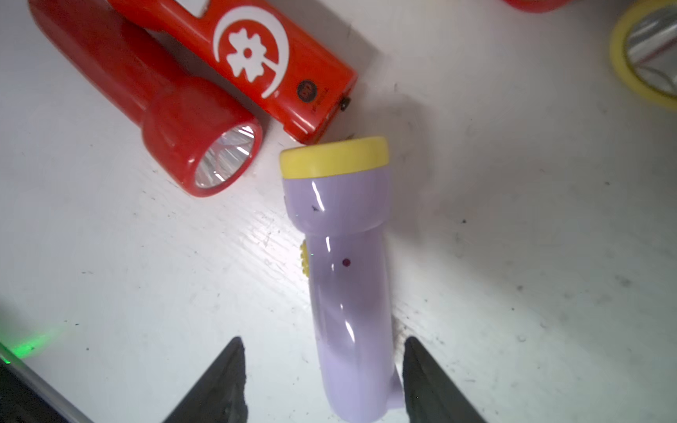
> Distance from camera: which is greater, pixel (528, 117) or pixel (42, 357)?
pixel (42, 357)
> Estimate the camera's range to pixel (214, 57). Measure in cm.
approx. 10.4 centimeters
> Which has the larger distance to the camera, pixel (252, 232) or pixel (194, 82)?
pixel (252, 232)
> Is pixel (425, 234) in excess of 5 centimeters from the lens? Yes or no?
yes
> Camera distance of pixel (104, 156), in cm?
approx. 16.0 centimeters
